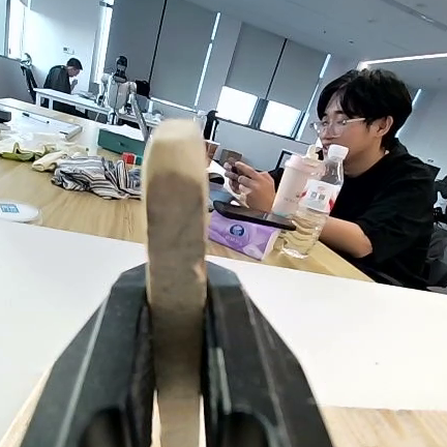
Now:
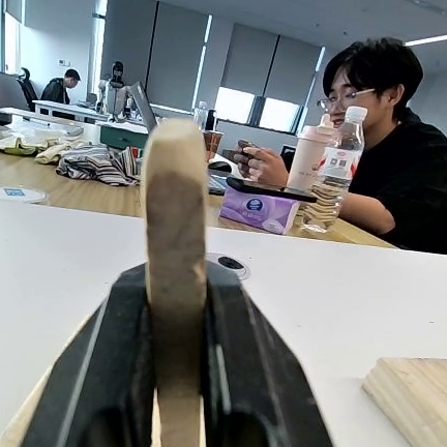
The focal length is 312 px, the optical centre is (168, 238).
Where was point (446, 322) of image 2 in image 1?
[390, 364]
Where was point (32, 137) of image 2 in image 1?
[30, 141]
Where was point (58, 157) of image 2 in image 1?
[54, 166]
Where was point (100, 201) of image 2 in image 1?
[92, 217]
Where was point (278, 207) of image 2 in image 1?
[259, 234]
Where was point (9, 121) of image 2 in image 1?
[9, 119]
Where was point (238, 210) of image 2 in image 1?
[222, 233]
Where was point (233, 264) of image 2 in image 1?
hidden
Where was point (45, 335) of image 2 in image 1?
[27, 371]
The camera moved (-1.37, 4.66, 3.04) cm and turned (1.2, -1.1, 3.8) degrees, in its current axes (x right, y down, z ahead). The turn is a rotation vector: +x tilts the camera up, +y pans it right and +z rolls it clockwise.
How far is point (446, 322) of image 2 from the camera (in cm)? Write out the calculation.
In image 1: (390, 364)
Lens distortion: small
With the camera's turn undone = (390, 364) rotated by (-1.2, 1.1, -3.8) degrees = (409, 358)
Parallax in x = 409 - 446 = -37 px
Pixels from centre = 409 - 168 = 241 px
Depth = (focal length · move right - pixels from centre · move ahead) / parallax = (312 · (-1.37) - 241 · 3.04) / (-37) = (-427.44 - 732.64) / (-37) = -1160.08 / (-37) = 31.4 cm
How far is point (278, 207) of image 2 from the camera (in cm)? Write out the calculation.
In image 1: (259, 234)
Lens distortion: small
With the camera's turn undone = (259, 234) rotated by (-1.2, 1.1, -3.8) degrees = (265, 234)
Parallax in y = 234 - 207 = 27 px
Pixels from centre = 234 - 238 = -4 px
Depth = (focal length · move down - pixels from centre · move ahead) / parallax = (312 · 4.66 - (-4) · 3.04) / 27 = (1453.92 - (-12.16)) / 27 = 1466.08 / 27 = 54.3 cm
